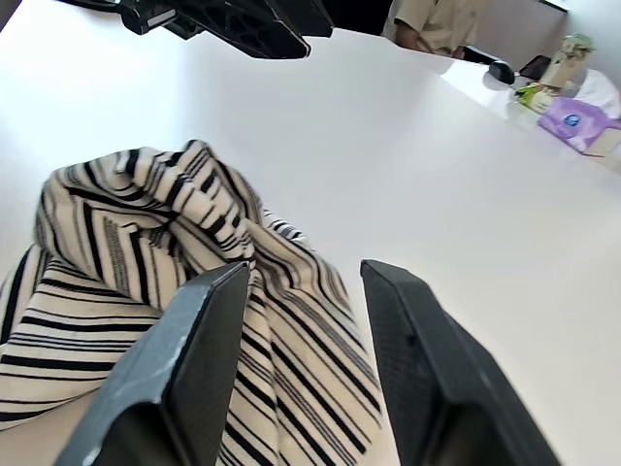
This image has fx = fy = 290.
What's the range from the camera to pixel (x=97, y=350)?
(1) 145 millimetres
(2) 83 millimetres
Answer:
(1) 145 millimetres
Pixel (x=418, y=347) nearer to the lens than the purple packet at (x=575, y=120)?
(1) Yes
(2) No
Answer:
(1) Yes
From the camera, how far is pixel (x=248, y=355)?
(1) 162 millimetres
(2) 227 millimetres
Answer:
(1) 162 millimetres
How far away from the viewer does pixel (x=110, y=327) sit?
(1) 73 millimetres
(2) 152 millimetres
Answer:
(2) 152 millimetres
Give me the range from the camera to pixel (x=89, y=197).
(1) 239 millimetres
(2) 151 millimetres
(3) 95 millimetres
Answer:
(2) 151 millimetres
